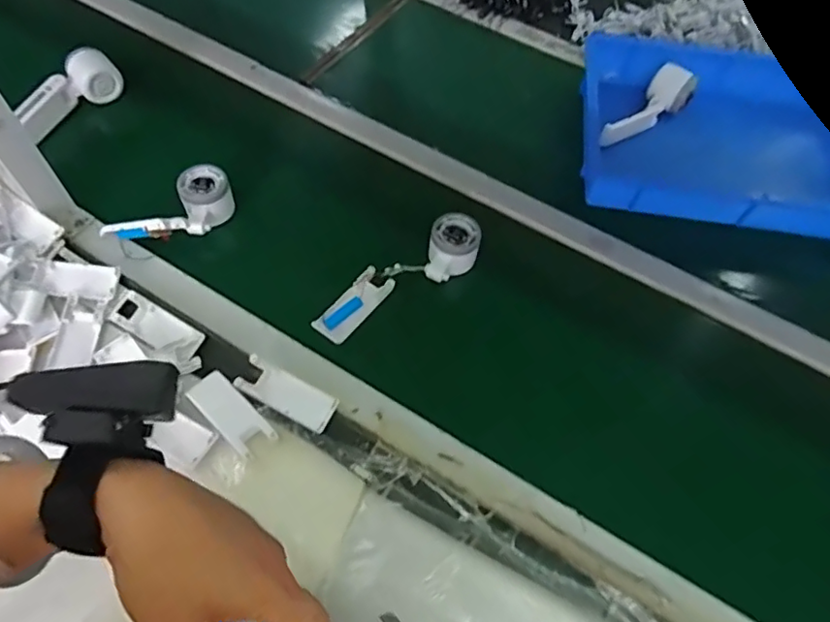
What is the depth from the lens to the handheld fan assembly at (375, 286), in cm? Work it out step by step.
Edges: (322, 335), (479, 224)
True size parallel to the image plane ≈ 22.2 cm
Apparent size = √((479 - 322)² + (335 - 224)²) = 192 px
Focal length ≈ 570 px
Distance = focal length × true size / apparent size = 570 × 22.2 / 192 = 65.9 cm
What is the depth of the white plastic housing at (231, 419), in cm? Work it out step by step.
Edges: (212, 371), (275, 439)
True size parallel to the image plane ≈ 9.2 cm
Apparent size = √((275 - 212)² + (439 - 371)²) = 93 px
Distance = focal length × true size / apparent size = 570 × 9.2 / 93 = 56.4 cm
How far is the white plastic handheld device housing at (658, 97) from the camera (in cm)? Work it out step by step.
Edges: (681, 66), (602, 147)
True size parallel to the image plane ≈ 16.5 cm
Apparent size = √((681 - 602)² + (147 - 66)²) = 113 px
Distance = focal length × true size / apparent size = 570 × 16.5 / 113 = 83.2 cm
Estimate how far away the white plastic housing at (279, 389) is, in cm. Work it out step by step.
Edges: (235, 379), (325, 429)
True size parallel to the image plane ≈ 10.8 cm
Apparent size = √((325 - 235)² + (429 - 379)²) = 103 px
Distance = focal length × true size / apparent size = 570 × 10.8 / 103 = 59.8 cm
